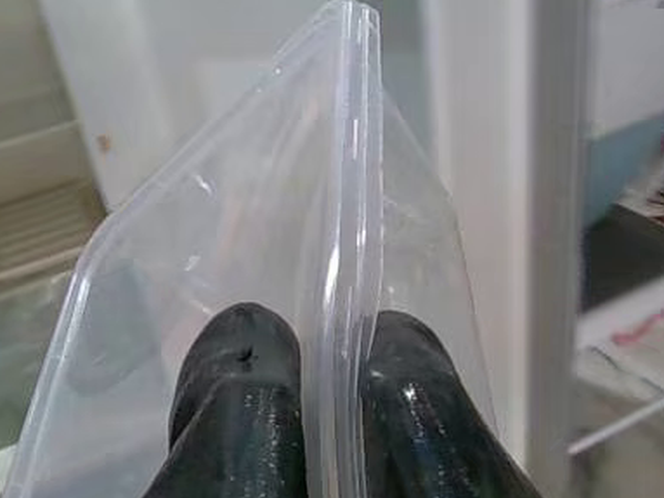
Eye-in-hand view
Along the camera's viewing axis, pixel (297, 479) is 64 mm out.
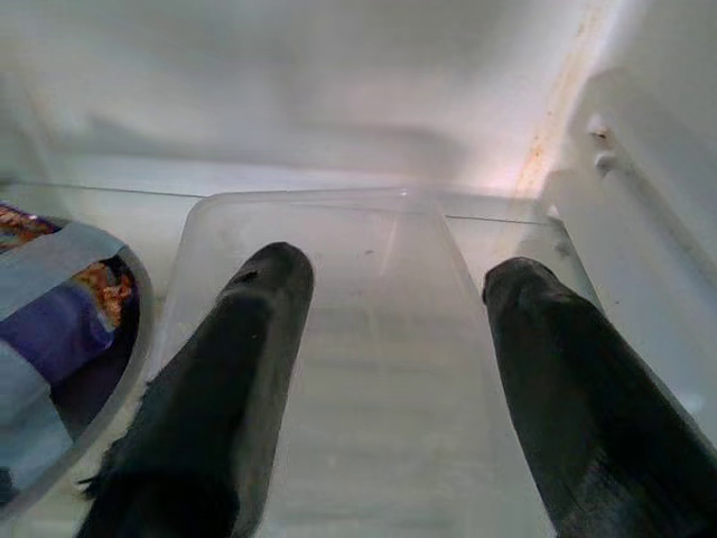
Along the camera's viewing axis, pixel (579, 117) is 254 mm out.
